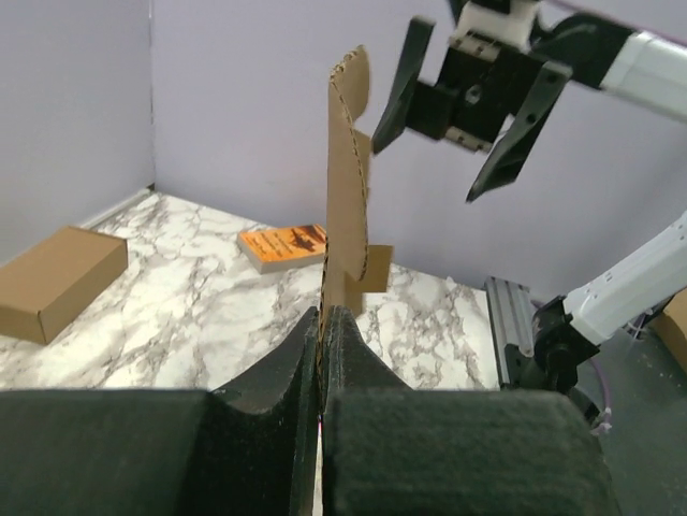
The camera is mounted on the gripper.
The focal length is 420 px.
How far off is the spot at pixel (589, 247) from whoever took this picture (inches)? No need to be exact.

32

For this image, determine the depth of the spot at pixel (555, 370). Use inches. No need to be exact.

22

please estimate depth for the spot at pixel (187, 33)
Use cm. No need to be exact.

75

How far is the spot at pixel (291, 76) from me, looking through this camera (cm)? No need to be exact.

76

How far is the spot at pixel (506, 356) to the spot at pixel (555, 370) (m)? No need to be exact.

0.13

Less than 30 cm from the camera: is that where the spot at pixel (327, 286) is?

yes

